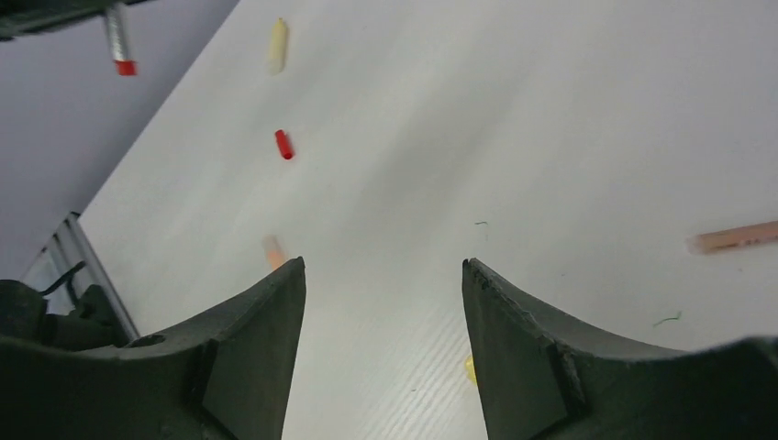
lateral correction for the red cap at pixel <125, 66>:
left
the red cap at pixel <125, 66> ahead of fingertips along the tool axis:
10.9 centimetres
